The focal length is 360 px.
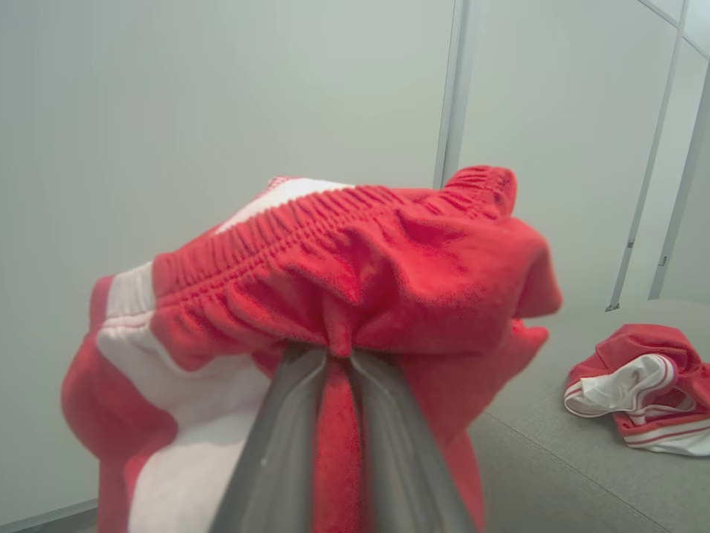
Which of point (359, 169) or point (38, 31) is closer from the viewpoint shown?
point (38, 31)

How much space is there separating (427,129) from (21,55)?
27.15 inches

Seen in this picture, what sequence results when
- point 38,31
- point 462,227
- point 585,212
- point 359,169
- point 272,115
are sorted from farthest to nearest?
point 585,212 > point 359,169 > point 272,115 > point 38,31 > point 462,227

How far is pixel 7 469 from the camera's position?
0.502 metres

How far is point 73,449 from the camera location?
1.801 ft

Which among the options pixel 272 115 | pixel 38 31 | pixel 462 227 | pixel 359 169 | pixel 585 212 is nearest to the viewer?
pixel 462 227

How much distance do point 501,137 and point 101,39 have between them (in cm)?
83.7

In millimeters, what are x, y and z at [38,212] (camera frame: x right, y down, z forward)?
(-428, -74, 467)

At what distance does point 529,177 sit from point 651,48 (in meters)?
0.659

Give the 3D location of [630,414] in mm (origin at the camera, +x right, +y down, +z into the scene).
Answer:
(333, 178, 424)

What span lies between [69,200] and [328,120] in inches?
17.11

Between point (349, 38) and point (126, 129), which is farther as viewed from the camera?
point (349, 38)

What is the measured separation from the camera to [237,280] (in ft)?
0.268

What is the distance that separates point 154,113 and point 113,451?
21.71 inches

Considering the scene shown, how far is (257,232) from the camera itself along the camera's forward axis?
86 mm

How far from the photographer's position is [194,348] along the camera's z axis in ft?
0.268

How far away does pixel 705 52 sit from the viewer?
1.299 meters

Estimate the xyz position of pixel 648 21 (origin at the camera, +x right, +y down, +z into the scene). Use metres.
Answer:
(0.900, -0.755, 1.103)

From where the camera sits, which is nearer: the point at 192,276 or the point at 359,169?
the point at 192,276

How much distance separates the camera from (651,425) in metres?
0.406

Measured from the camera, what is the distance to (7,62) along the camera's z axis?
16.51 inches

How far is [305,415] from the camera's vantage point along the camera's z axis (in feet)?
0.214

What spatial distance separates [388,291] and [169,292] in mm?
54
